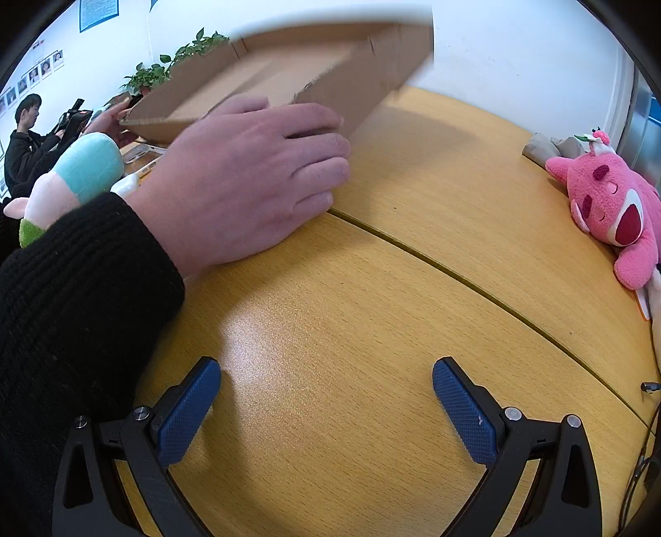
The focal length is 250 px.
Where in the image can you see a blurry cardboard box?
(330, 70)

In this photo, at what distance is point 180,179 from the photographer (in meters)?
0.100

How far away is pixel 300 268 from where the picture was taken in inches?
5.92

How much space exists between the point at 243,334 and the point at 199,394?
0.044 metres

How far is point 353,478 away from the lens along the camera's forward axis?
0.084 m

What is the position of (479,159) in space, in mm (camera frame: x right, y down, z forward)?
(202, -167, 262)

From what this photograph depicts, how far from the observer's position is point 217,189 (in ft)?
0.363

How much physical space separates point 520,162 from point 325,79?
0.355m

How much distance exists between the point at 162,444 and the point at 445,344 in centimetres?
13.2

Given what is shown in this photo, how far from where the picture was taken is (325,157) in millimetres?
142

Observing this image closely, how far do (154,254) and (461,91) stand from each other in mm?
920

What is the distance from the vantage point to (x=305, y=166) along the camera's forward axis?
0.449ft

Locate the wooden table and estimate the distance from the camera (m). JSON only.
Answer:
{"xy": [371, 330], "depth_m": 0.127}

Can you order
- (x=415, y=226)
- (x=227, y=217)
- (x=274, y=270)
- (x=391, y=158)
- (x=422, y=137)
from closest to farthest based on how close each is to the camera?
(x=227, y=217) → (x=274, y=270) → (x=415, y=226) → (x=391, y=158) → (x=422, y=137)

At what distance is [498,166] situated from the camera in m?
0.258

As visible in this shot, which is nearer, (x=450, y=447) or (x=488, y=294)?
(x=450, y=447)

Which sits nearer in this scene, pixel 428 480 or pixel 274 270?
pixel 428 480

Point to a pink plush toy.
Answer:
(607, 202)

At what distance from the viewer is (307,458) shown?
0.295 ft

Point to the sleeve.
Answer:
(74, 297)

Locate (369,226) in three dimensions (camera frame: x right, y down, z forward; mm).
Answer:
(30, -41, 172)
